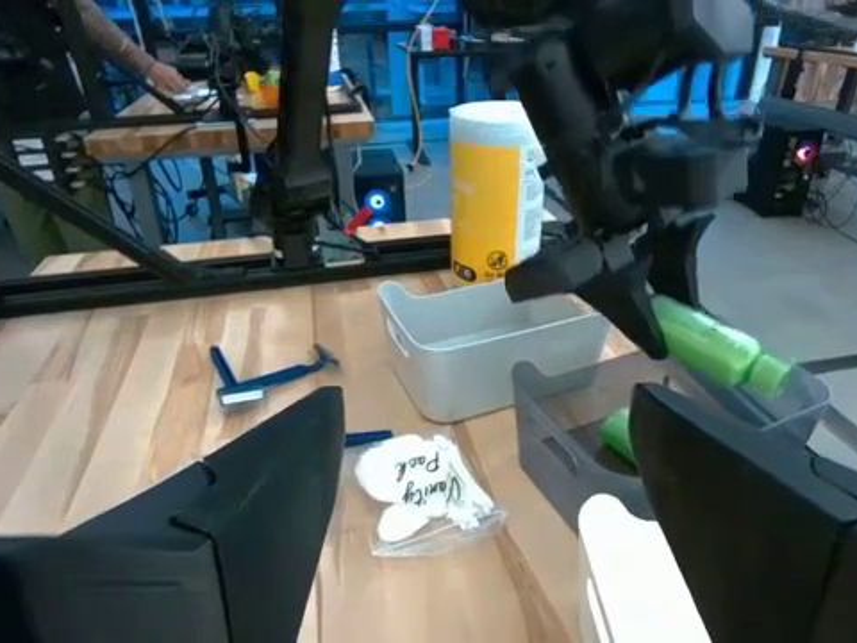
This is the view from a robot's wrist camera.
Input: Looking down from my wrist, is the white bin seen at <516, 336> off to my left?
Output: no
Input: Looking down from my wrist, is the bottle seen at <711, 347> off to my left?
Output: no
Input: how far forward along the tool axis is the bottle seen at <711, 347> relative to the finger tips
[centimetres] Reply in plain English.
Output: In the gripper's forward direction, the gap from the tips to the bottle seen at <711, 347> measures 23.1 centimetres.
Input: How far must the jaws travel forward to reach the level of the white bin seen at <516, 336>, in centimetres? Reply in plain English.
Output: Measured along the approach axis, the fingertips are short of the white bin seen at <516, 336> by 34.1 centimetres.
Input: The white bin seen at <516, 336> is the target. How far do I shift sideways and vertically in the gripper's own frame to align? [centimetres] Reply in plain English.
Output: The in-plane displacement from the gripper axis to the white bin seen at <516, 336> amounts to 4.6 centimetres right and 12.3 centimetres down.
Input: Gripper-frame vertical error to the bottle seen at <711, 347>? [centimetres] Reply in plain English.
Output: The gripper's vertical error to the bottle seen at <711, 347>, expressed in its own frame, is 8.5 centimetres down.
